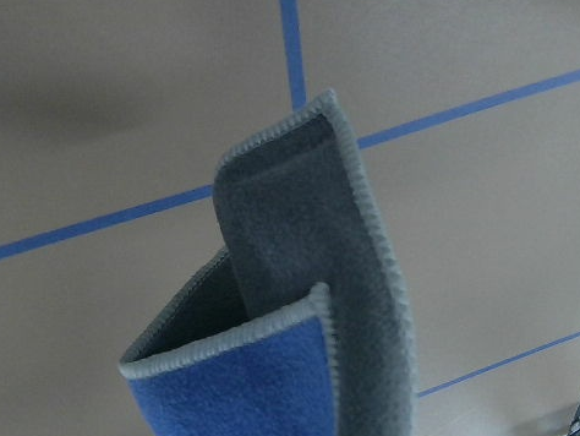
Prompt: please estimate depth for the spot at pixel [317, 69]
Response: Roughly 14.5 in

Prompt: Which is farther out, the spot at pixel [529, 81] or the spot at pixel [158, 66]?
Response: The spot at pixel [529, 81]

Prompt: Which is nearer to the camera, would you say: the spot at pixel [431, 238] or the spot at pixel [44, 184]?
Response: The spot at pixel [44, 184]

Prompt: Which of the spot at pixel [268, 306] and the spot at pixel [414, 83] is at the front, depth-wise?
Response: The spot at pixel [268, 306]

Prompt: Between the spot at pixel [44, 184] and the spot at pixel [268, 306], what's the distance?
Response: Roughly 10.2 in

